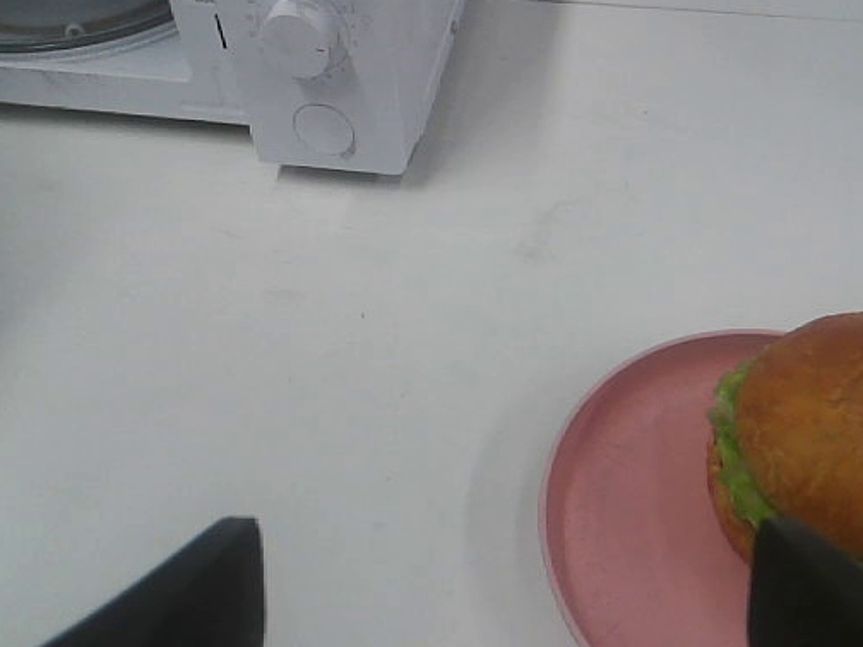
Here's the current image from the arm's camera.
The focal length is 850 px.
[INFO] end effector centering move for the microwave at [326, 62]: Left 88 mm, up 55 mm
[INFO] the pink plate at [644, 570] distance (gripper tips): 255 mm
